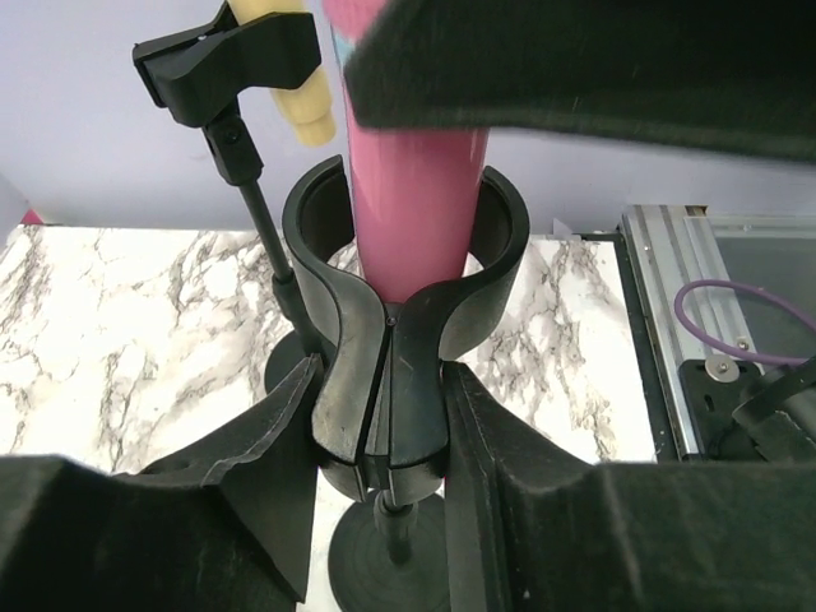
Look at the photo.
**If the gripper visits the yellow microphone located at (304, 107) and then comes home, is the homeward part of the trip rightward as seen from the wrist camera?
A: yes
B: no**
A

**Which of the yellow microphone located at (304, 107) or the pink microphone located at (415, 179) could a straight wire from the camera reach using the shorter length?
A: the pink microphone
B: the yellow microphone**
A

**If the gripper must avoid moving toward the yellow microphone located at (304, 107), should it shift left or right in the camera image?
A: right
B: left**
A

